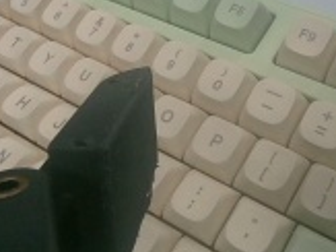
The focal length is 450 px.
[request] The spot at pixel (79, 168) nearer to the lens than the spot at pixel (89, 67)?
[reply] yes
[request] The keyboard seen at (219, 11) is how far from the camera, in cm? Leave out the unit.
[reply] 15.9
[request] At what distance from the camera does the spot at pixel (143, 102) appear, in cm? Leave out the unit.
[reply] 9.1
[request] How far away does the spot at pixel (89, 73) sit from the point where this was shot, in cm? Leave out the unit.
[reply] 16.7
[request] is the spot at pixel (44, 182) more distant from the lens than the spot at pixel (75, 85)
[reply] no
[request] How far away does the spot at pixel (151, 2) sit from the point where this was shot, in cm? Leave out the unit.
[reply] 17.4
